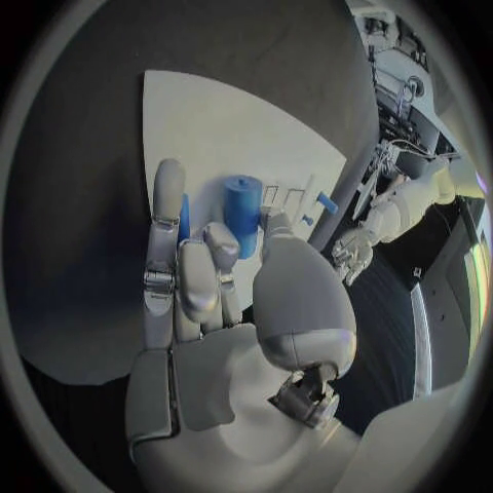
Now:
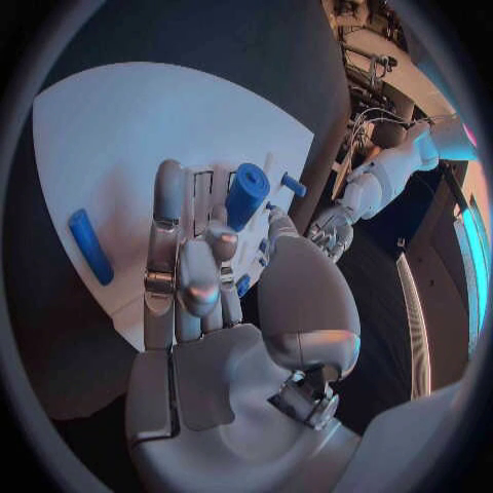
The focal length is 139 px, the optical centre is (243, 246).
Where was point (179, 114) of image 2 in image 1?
[263, 135]
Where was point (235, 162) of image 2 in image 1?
[290, 179]
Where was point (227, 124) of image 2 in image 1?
[290, 149]
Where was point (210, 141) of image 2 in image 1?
[277, 160]
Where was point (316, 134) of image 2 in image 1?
[349, 158]
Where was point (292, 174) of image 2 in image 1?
[325, 192]
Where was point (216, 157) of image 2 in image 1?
[279, 173]
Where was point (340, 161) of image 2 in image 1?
[365, 182]
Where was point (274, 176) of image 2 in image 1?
[313, 193]
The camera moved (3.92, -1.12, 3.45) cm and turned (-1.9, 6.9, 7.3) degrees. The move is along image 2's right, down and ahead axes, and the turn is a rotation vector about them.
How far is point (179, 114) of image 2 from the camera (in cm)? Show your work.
Same point in image 1: (263, 135)
Lens distortion: too large to triangulate
Depth by eye ≈ 7.5 cm
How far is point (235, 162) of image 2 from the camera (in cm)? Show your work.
Same point in image 1: (290, 179)
Lens distortion: too large to triangulate
Depth by eye ≈ 13.8 cm
